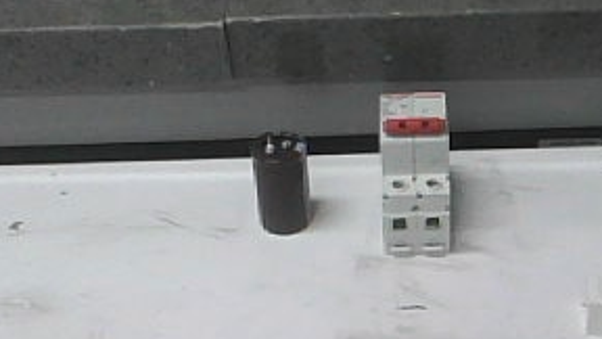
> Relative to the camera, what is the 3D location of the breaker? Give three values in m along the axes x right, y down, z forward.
0.038, -0.015, 0.516
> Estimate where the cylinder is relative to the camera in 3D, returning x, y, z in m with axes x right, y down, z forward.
-0.035, -0.009, 0.543
